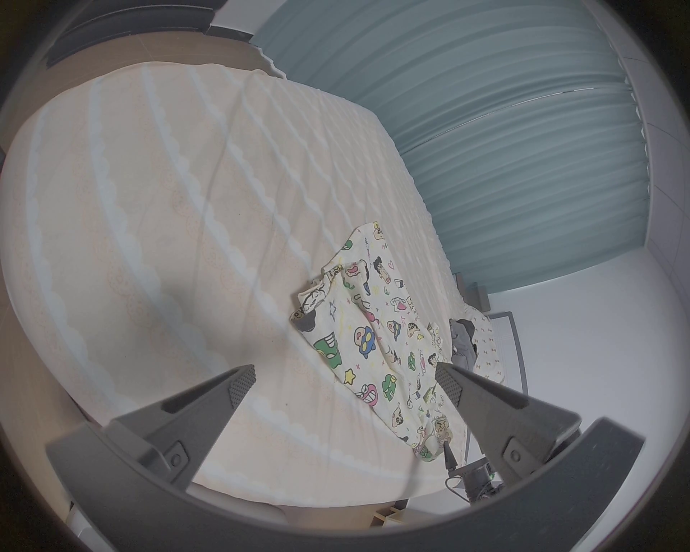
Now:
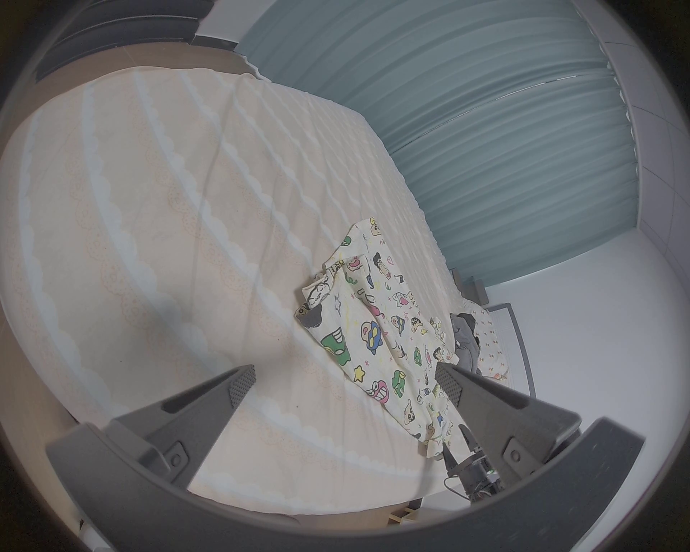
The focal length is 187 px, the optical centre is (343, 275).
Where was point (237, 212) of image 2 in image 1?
[239, 216]
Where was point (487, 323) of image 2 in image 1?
[487, 331]
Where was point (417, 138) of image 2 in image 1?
[429, 140]
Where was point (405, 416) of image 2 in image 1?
[393, 419]
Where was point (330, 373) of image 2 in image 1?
[321, 374]
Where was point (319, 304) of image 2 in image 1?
[313, 310]
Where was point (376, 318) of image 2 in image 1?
[371, 323]
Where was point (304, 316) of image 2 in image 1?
[298, 319]
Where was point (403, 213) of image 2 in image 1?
[410, 216]
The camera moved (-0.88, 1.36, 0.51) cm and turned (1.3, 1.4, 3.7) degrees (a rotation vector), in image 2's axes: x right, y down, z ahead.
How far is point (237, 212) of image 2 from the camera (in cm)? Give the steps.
Same point in image 1: (239, 216)
Lens distortion: too large to triangulate
Depth by eye: about 17.2 cm
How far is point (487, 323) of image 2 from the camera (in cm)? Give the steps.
Same point in image 1: (487, 331)
Lens distortion: too large to triangulate
Depth by eye: about 134.6 cm
